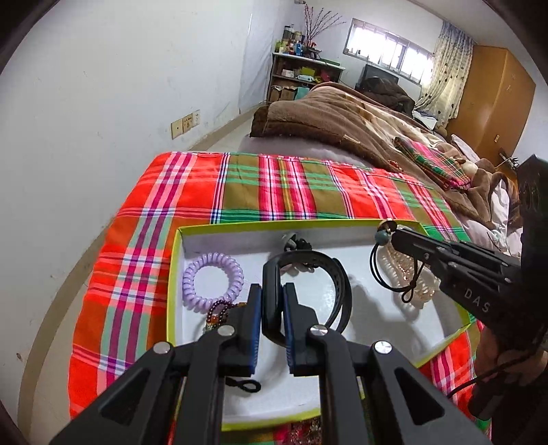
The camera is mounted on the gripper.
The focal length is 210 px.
Q1. Pick the nearer of the surface at (405, 157) and the surface at (164, 215).
A1. The surface at (164, 215)

Q2. closest to cam between the surface at (420, 314) and the red-green plaid cloth near (274, 185)?
A2. The surface at (420, 314)

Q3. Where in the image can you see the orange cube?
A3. Not in the image

Q4. Point to a black wristband.
A4. (332, 272)

Q5. how far away is the surface at (235, 138) from the camera in this shot
A5. 55.6 inches

Q6. quick q: the white tray near (240, 228) under 10 inches from the cam? Return a boolean.
A6. True

